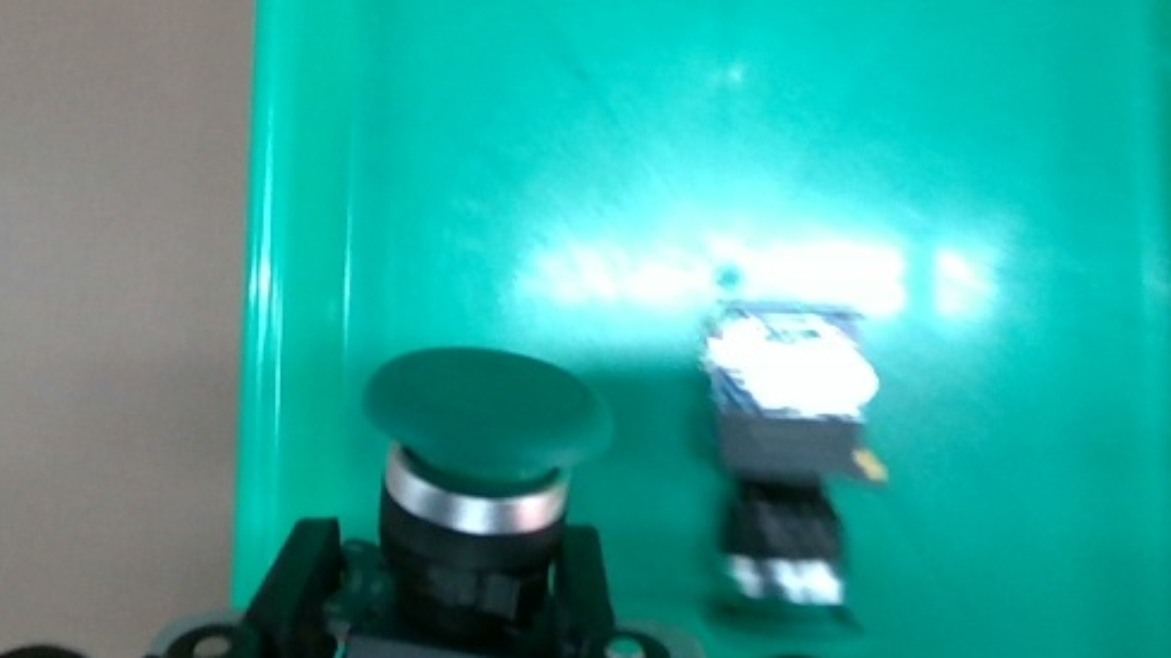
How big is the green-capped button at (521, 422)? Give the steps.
Actual span ≈ 3.9 cm
Edge pixels: (365, 400), (609, 435)
Span in pixels = √((609 − 365)² + (435 − 400)²) = 246 px
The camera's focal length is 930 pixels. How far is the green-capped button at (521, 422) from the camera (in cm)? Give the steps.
Distance from the camera = focal length × actual span ÷ span in pixels = 930 × 3.9 ÷ 246 = 14.7 cm
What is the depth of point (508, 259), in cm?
25.7
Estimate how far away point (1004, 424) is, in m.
0.231
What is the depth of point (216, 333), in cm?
26.9
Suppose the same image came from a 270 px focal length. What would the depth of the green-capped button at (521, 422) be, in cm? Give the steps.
Distance from the camera = focal length × actual span ÷ span in pixels = 270 × 3.9 ÷ 246 = 4.3 cm
